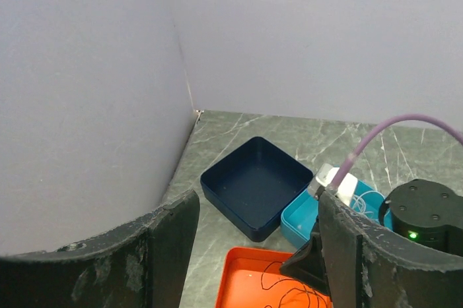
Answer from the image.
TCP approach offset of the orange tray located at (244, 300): 4.3 cm
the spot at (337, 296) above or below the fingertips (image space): below
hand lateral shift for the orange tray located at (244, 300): left by 3.9 cm
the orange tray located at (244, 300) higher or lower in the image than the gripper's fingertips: lower
